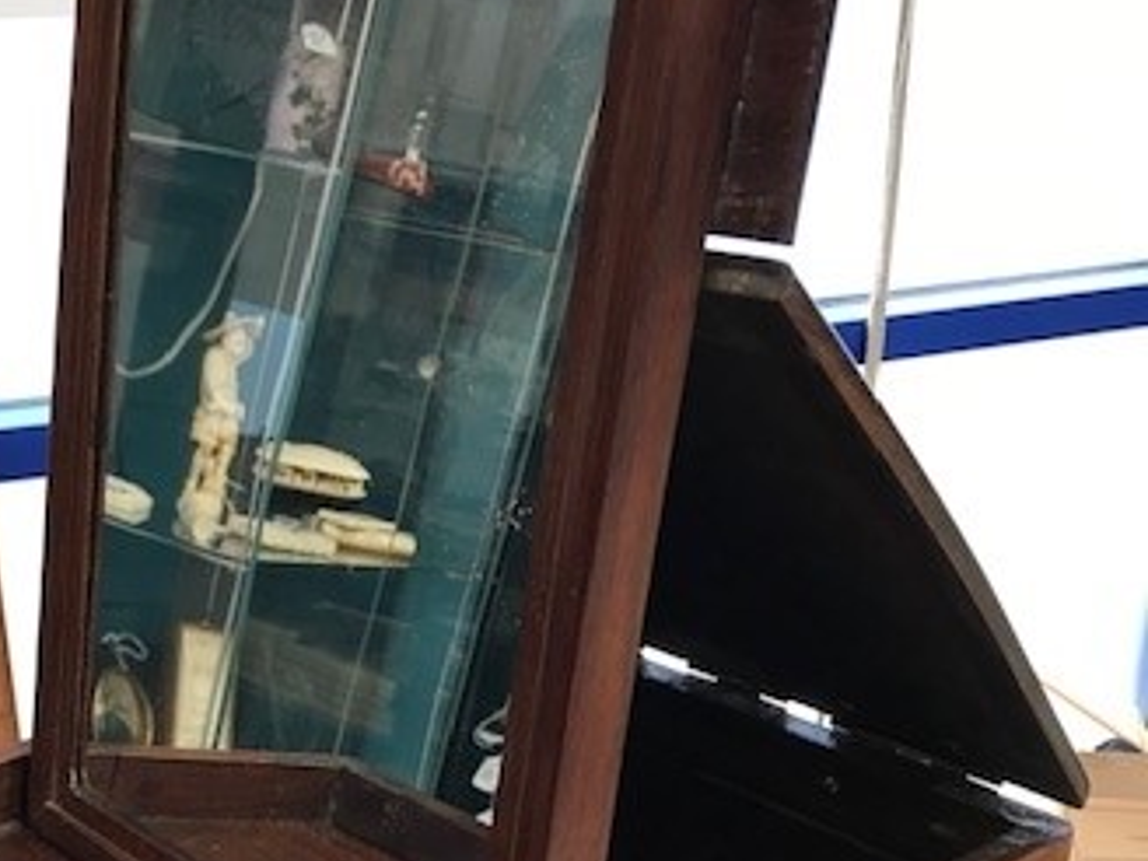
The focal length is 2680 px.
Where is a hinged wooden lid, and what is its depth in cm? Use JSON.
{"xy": [831, 547], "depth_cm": 70.9}
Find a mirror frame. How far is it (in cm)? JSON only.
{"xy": [596, 369], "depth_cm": 59.8}
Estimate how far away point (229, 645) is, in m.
0.770
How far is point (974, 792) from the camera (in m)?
0.752
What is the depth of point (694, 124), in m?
0.585
